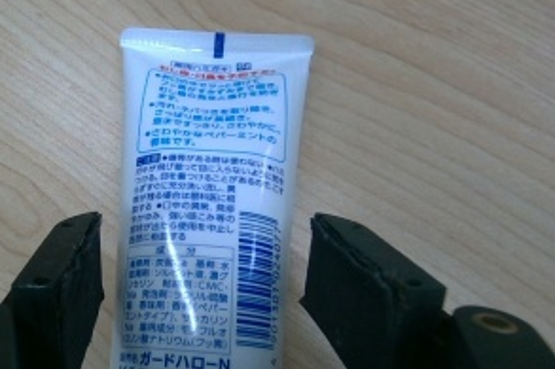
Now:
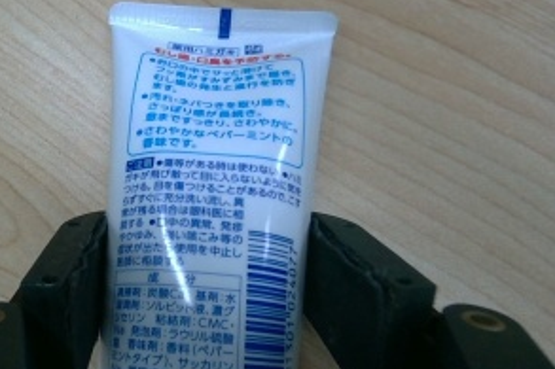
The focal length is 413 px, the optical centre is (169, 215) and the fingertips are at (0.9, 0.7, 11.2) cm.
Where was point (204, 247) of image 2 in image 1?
[202, 224]
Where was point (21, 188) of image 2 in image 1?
[43, 186]
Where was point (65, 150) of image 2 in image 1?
[81, 153]
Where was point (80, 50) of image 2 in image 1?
[94, 68]
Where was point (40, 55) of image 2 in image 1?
[60, 73]
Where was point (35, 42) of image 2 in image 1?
[55, 62]
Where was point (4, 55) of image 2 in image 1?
[29, 73]
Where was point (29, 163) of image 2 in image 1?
[50, 164]
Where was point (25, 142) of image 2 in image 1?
[46, 147]
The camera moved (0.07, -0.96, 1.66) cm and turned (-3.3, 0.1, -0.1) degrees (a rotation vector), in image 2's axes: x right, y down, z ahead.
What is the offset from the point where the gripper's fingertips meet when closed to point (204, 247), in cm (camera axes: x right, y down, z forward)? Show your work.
Match in image 1: (202, 224)
Lens distortion: small
Corrected for the turn = (202, 224) rotated by (3.3, -0.1, 0.1) degrees = (201, 200)
Shift in y = 200 − 247 = -47 px
Pixels from centre = 200 − 215 = -15 px
Depth = (focal length × move down − pixels from centre × move ahead) ÷ shift = (413 × (-0.96) − (-15) × 1.66) ÷ (-47) = (-396.48 − (-24.9)) ÷ (-47) = -371.58 ÷ (-47) = 7.9 cm
Right of the camera = (x − centre x) × depth ÷ focal length = (204 − 169) × 7.9 ÷ 413 = 0.7 cm
Down from the camera = (y − centre y) × depth ÷ focal length = (247 − 215) × 7.9 ÷ 413 = 0.6 cm
From the fingertips = (right, down, depth) − fingertips = (0.7, 0.6, 7.9) − (0.9, 0.7, 11.2) = (-0.2, -0.1, -3.3) cm
Between the fingers? maybe
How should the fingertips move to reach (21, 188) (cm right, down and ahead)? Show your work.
Match in image 1: (43, 186)
Lens distortion: small
Corrected for the turn = (43, 186) rotated by (3.3, -0.1, 0.1) degrees = (42, 162)
Shift in y = 162 − 188 = -26 px
Pixels from centre = 162 − 215 = -53 px
Depth = (focal length × move down − pixels from centre × move ahead) ÷ shift = (413 × (-0.96) − (-53) × 1.66) ÷ (-26) = (-396.48 − (-87.98)) ÷ (-26) = -308.5 ÷ (-26) = 11.9 cm
Right of the camera = (x − centre x) × depth ÷ focal length = (21 − 169) × 11.9 ÷ 413 = -4.3 cm
Down from the camera = (y − centre y) × depth ÷ focal length = (188 − 215) × 11.9 ÷ 413 = -0.8 cm
From the fingertips = (right, down, depth) − fingertips = (-4.3, -0.8, 11.9) − (0.9, 0.7, 11.2) = (-5.2, -1.5, 0.7) cm
Between the fingers? no
